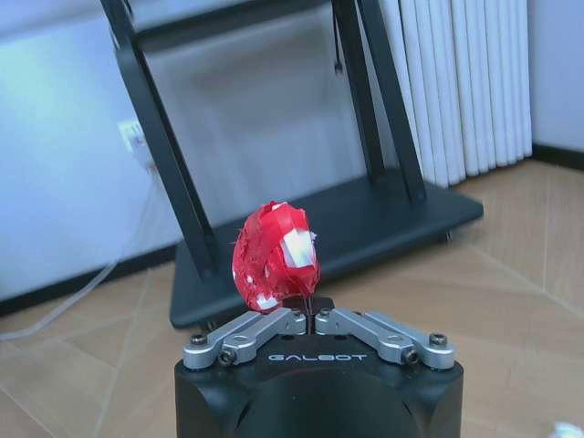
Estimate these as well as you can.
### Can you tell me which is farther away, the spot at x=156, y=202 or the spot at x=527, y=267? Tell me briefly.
The spot at x=156, y=202, I'd say.

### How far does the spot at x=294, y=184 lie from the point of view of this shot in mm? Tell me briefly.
1119 mm or so.

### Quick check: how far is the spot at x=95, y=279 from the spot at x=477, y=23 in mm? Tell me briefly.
roughly 1300 mm

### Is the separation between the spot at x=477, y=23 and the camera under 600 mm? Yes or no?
no

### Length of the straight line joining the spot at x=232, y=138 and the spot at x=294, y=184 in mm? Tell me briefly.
Estimated: 236 mm.

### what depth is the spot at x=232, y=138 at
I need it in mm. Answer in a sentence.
I'd say 1036 mm.

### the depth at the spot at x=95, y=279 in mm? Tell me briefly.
Approximately 1098 mm.

